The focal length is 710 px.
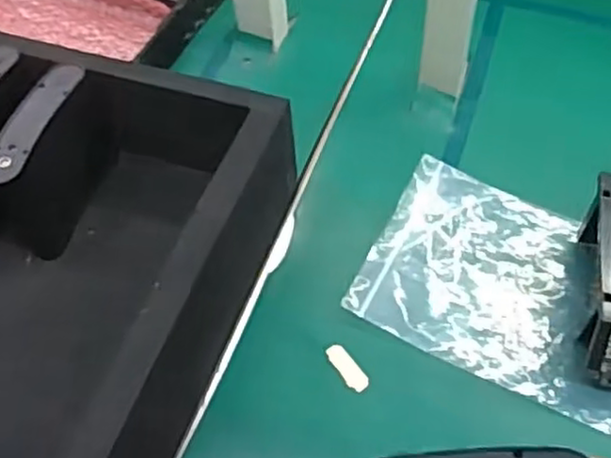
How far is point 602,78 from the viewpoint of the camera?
722 millimetres

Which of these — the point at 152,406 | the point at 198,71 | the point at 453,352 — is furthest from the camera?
the point at 198,71

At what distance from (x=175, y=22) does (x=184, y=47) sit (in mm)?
28

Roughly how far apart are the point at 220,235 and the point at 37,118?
0.184 m

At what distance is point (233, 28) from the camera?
77.2 centimetres

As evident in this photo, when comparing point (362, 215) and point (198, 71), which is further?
point (198, 71)

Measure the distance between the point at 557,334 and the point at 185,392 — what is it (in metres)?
0.301

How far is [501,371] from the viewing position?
55.1cm

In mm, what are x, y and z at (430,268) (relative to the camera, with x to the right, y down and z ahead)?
(108, 34, 599)

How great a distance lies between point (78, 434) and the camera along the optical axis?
41.3 centimetres

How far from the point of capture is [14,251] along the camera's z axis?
24.36 inches

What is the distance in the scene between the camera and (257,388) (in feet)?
1.802

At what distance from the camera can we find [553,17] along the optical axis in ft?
2.568

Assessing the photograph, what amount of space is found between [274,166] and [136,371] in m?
0.205

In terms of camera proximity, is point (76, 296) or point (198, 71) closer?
point (76, 296)

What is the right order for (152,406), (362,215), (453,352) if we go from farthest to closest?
(362,215), (453,352), (152,406)

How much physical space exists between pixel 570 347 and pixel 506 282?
74mm

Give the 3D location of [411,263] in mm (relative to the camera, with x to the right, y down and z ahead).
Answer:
(91, 30, 598)

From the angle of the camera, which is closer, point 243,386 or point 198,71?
point 243,386

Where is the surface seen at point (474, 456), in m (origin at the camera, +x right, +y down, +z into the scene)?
(0.073, 0.098, 0.301)

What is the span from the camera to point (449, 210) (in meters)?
0.627

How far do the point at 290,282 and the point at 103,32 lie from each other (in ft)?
1.274

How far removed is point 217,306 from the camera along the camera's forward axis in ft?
1.777
